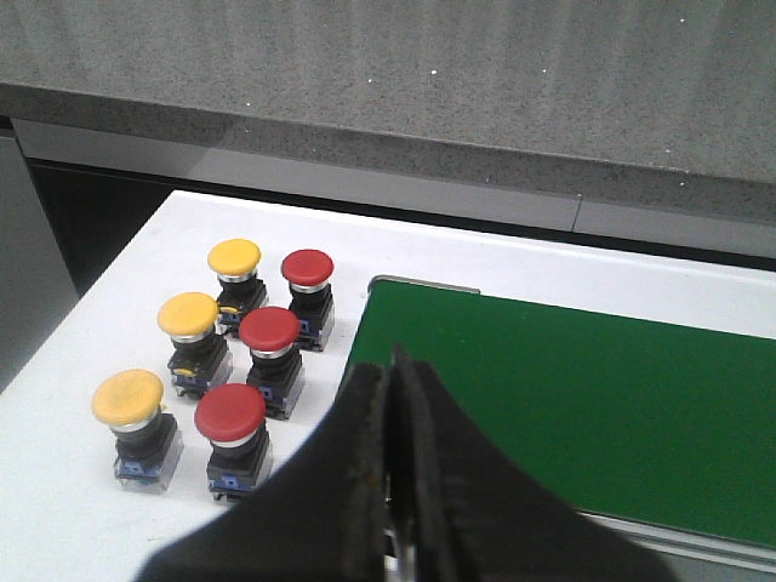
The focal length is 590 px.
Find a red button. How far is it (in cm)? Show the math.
Position in the image: (233, 409)
Endpoints: (195, 412), (264, 412)
Size in pixels = 264 - 195 = 69 px
True size ≈ 3.8 cm
Distance = focal length * true size / size in pixels = 590 * 3.8 / 69 = 32.5 cm
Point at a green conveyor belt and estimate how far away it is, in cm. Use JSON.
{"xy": [643, 418], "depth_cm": 34.6}
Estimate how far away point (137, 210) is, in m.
0.678
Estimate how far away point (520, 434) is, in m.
0.335
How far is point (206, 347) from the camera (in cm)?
40.4
